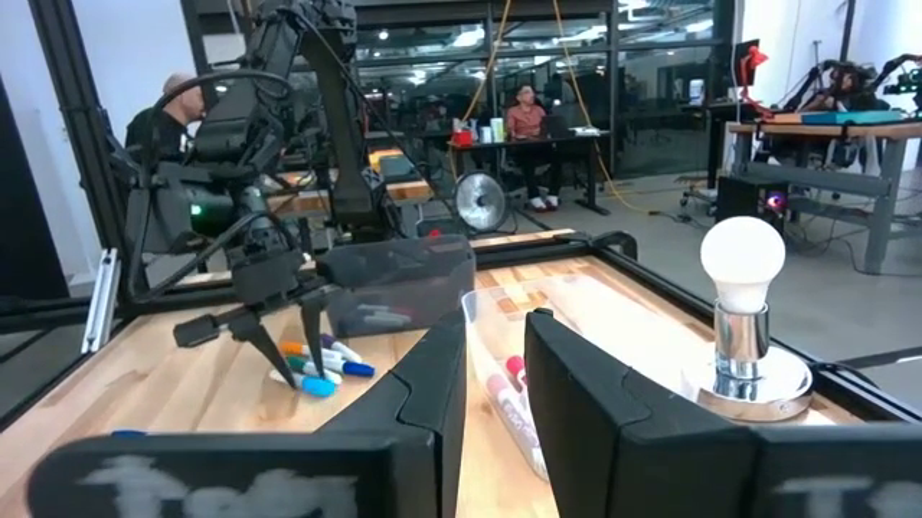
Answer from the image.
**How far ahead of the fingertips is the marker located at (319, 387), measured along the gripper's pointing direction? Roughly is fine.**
285mm.

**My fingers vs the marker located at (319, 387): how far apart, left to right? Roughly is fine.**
Left 148mm.

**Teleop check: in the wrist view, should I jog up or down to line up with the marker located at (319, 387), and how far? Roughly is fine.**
Down 225mm.

